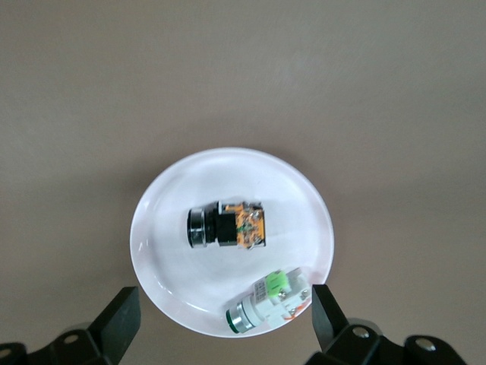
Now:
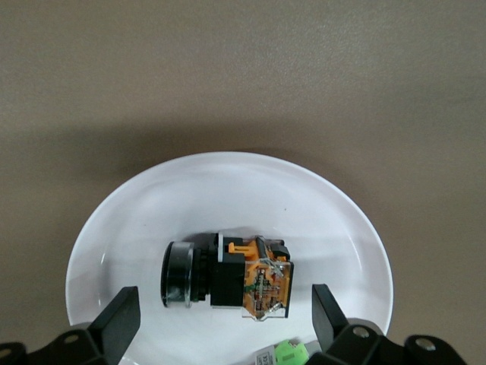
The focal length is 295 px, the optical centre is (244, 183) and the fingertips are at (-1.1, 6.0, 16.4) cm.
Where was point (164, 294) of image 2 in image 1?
[190, 240]
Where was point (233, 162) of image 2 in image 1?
[222, 155]
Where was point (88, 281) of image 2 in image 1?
[142, 240]
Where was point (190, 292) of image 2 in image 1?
[205, 237]
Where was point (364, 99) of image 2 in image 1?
[296, 110]
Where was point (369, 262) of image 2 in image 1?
[314, 209]
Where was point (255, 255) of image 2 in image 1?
[241, 209]
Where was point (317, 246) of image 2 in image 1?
[282, 203]
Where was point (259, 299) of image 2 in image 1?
[246, 235]
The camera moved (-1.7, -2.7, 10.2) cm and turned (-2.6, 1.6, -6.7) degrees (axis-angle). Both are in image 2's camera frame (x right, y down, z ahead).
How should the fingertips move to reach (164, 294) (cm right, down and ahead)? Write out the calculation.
Same point in image 1: (190, 240)
Lens distortion: small
With the camera's turn undone = (190, 240) rotated by (2.6, -1.6, 6.7) degrees = (176, 219)
Shift in y = 219 − 294 = -75 px
Pixels from centre = 219 − 183 = 36 px
Depth = (focal length × move down − pixels from centre × move ahead) / shift = (295 × (-2.7) − 36 × 10.2) / (-75) = (-796.5 − 367.2) / (-75) = -1163.7 / (-75) = 15.5 cm
Right of the camera = (x − centre x) × depth / focal length = (164 − 244) × 15.5 / 295 = -4.2 cm
Down from the camera = (y − centre y) × depth / focal length = (294 − 183) × 15.5 / 295 = 5.8 cm
Offset = (right, down, depth) − fingertips = (-4.2, 5.8, 15.5) − (-1.1, 6.0, 16.4) = (-3.1, -0.2, -0.9) cm
Between the fingers? maybe
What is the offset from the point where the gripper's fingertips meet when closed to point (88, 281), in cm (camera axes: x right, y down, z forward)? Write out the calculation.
Same point in image 1: (142, 240)
Lens distortion: small
With the camera's turn undone = (142, 240) rotated by (2.6, -1.6, 6.7) degrees = (128, 214)
Shift in y = 214 − 281 = -67 px
Pixels from centre = 214 − 183 = 31 px
Depth = (focal length × move down − pixels from centre × move ahead) / shift = (295 × (-2.7) − 31 × 10.2) / (-67) = (-796.5 − 316.2) / (-67) = -1112.7 / (-67) = 16.6 cm
Right of the camera = (x − centre x) × depth / focal length = (88 − 244) × 16.6 / 295 = -8.8 cm
Down from the camera = (y − centre y) × depth / focal length = (281 − 183) × 16.6 / 295 = 5.5 cm
Offset = (right, down, depth) − fingertips = (-8.8, 5.5, 16.6) − (-1.1, 6.0, 16.4) = (-7.7, -0.5, 0.2) cm
Between the fingers? no
